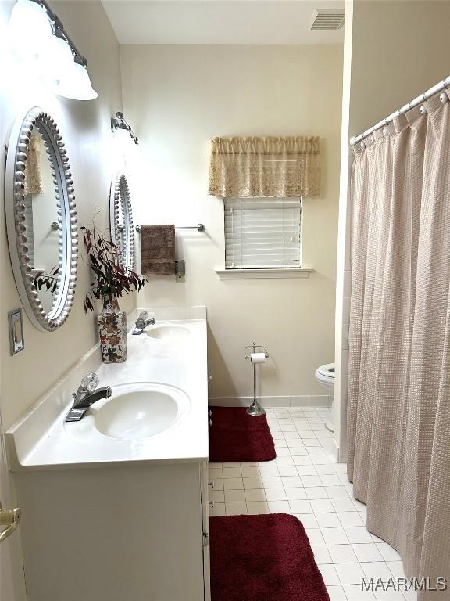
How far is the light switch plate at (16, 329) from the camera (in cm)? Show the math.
Edges: (14, 309), (18, 353)
Actual size: about 12.9 cm
Apparent size = sqrt((18 - 14)^2 + (353 - 309)^2) = 44 px
Focal length: about 410 px
Depth = focal length * actual size / apparent size = 410 * 12.9 / 44 = 120.2 cm
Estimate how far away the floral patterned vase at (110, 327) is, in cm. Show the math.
Edges: (112, 299), (112, 363)
Actual size: about 31.7 cm
Apparent size = 363 - 299 = 64 px
Depth = focal length * actual size / apparent size = 410 * 31.7 / 64 = 203.1 cm
